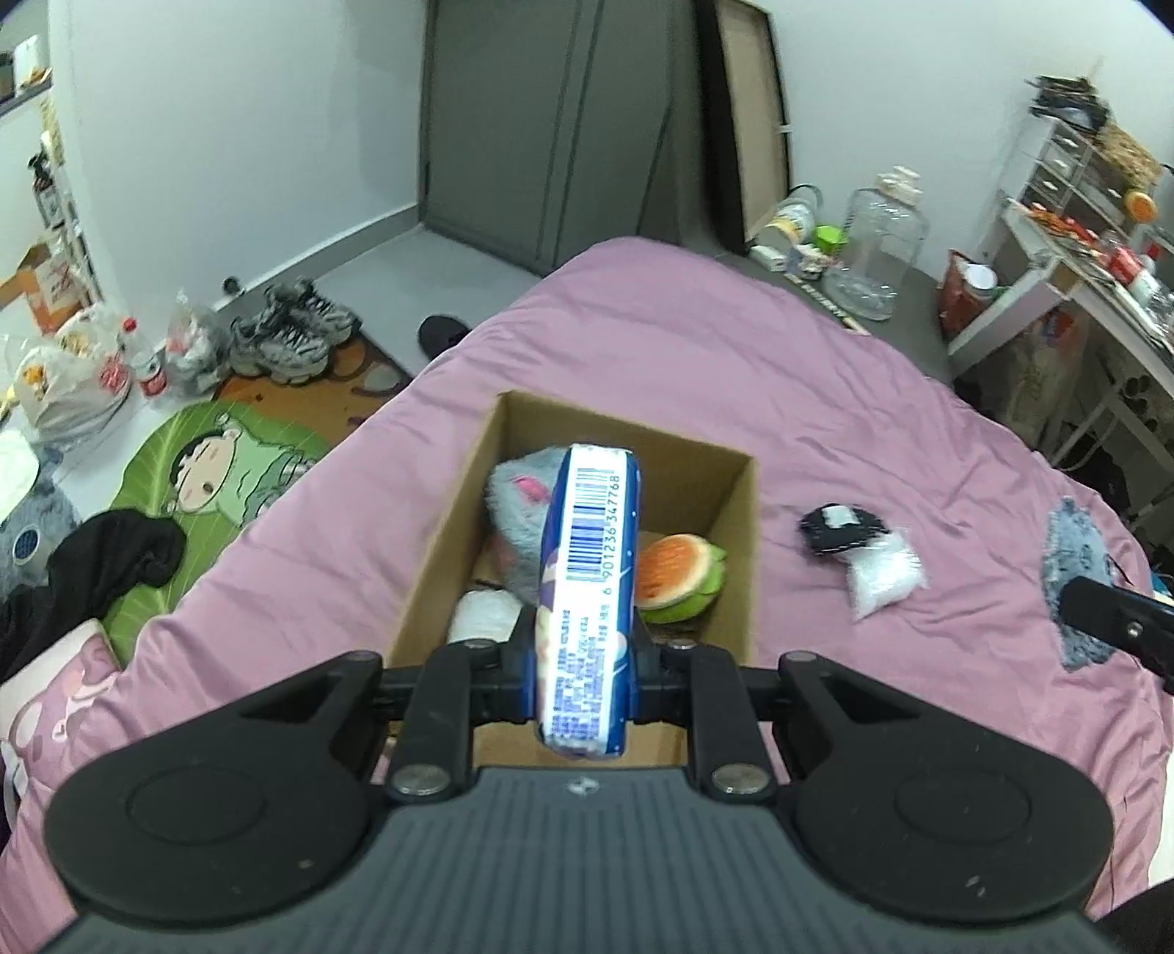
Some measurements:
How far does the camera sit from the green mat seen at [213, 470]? roughly 876 mm
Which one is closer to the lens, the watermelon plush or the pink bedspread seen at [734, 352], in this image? the watermelon plush
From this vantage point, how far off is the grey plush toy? roughly 294 mm
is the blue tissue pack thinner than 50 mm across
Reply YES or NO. YES
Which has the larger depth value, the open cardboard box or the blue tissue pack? the open cardboard box
